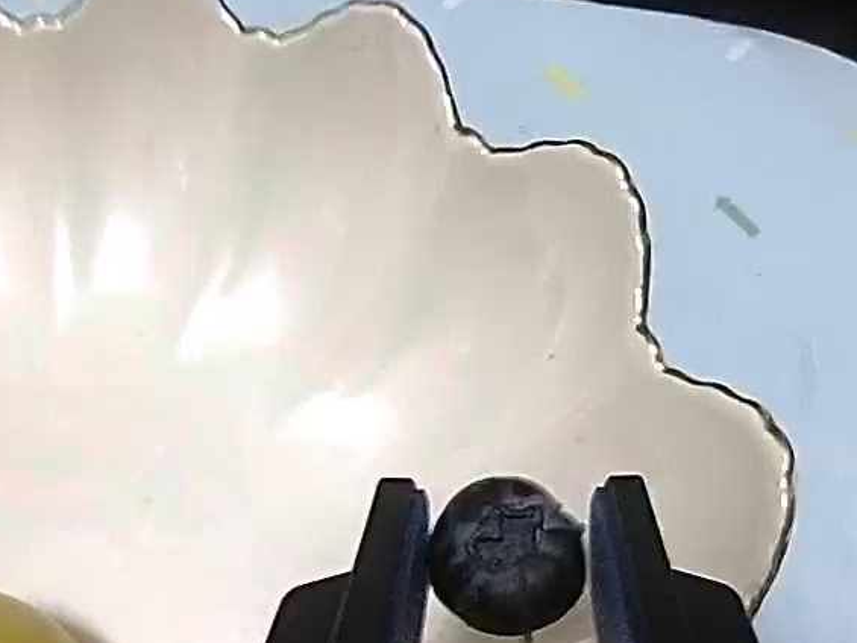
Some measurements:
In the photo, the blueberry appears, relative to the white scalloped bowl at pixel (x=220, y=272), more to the right.
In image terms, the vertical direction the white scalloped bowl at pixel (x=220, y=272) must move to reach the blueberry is down.
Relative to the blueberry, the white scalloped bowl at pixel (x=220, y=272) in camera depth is farther.
